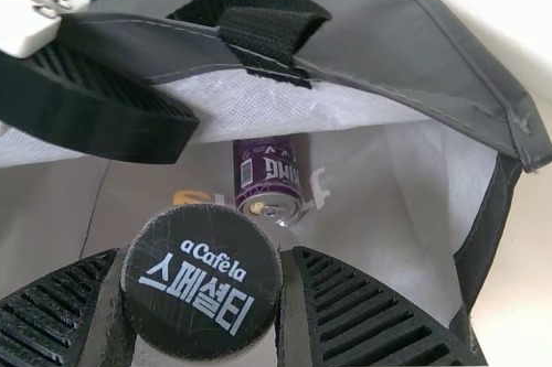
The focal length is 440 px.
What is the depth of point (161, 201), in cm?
38.2
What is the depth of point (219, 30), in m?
0.137
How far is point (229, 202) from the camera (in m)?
0.401
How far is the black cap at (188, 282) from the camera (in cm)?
10.1
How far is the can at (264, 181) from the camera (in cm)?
37.1
